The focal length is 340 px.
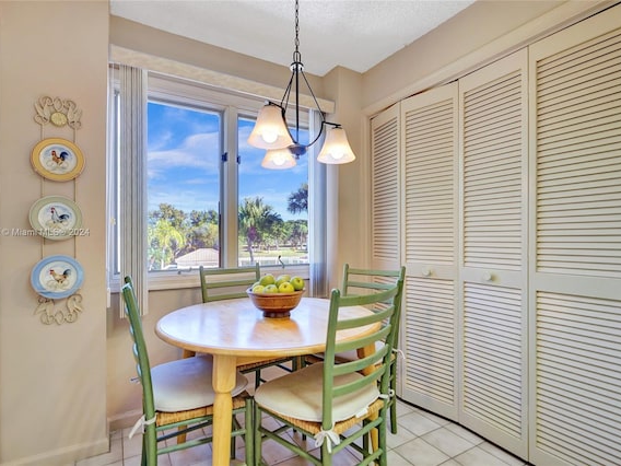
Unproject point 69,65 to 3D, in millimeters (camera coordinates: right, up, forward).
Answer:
(-1291, 898, 1753)

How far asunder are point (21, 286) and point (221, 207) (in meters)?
1.26

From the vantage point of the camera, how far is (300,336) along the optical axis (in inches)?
55.9

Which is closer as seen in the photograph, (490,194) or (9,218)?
(9,218)

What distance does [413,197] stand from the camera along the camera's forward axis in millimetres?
2422

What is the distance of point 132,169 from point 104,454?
1.62 m

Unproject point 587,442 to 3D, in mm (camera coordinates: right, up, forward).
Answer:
(1270, -961, 1582)

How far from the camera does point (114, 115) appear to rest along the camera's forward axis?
2031mm

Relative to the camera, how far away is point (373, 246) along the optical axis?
9.21 feet

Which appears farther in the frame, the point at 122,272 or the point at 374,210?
the point at 374,210

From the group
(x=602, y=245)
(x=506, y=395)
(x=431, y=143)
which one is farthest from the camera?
(x=431, y=143)

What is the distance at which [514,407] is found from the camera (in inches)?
72.7

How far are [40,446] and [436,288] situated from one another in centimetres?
243

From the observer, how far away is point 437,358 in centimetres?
226

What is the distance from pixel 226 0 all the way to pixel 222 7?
7 centimetres

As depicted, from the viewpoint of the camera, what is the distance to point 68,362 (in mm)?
1742

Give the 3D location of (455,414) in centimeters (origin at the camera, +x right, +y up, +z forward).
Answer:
(92, -115, 216)

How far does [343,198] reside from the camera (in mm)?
2804

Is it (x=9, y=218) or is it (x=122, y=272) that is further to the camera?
(x=122, y=272)

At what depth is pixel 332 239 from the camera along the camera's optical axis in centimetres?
274

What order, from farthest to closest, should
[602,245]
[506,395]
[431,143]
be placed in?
1. [431,143]
2. [506,395]
3. [602,245]

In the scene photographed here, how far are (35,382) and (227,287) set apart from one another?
1.15 meters

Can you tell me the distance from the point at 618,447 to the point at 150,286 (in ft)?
8.33
